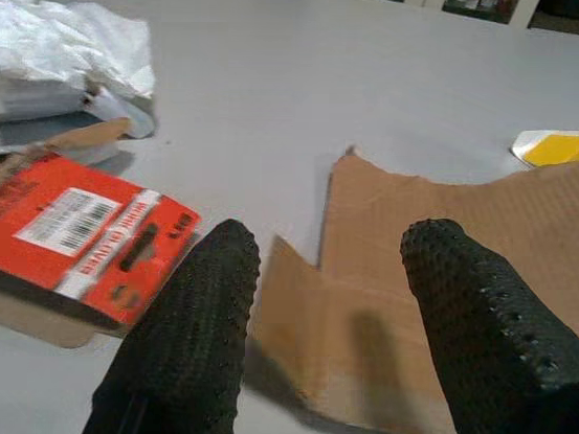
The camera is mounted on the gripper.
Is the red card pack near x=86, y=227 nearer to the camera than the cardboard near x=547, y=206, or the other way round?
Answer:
The red card pack
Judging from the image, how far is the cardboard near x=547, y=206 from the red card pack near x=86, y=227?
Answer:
192 mm
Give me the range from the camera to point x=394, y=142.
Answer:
245 mm
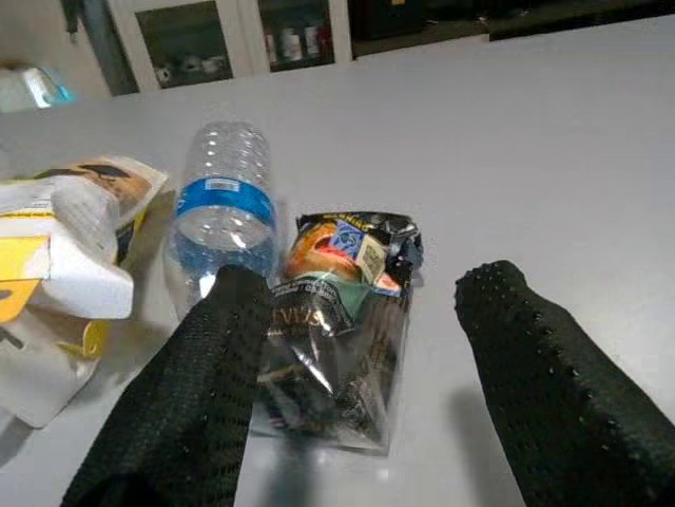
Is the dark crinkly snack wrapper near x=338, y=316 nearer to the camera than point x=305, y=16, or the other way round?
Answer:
The dark crinkly snack wrapper near x=338, y=316
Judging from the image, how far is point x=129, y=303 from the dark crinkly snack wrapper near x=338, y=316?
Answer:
80 mm
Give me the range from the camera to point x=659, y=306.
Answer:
161 mm
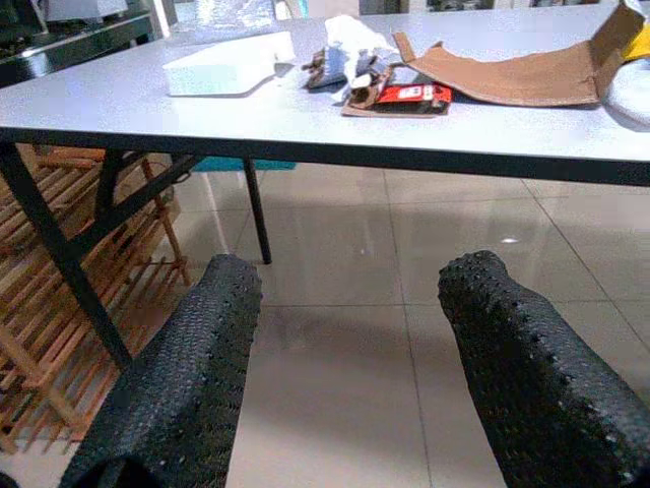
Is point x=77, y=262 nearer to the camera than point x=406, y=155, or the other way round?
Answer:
Point x=406, y=155
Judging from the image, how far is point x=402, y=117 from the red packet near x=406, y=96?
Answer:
23 mm
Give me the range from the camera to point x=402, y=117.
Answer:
331 mm
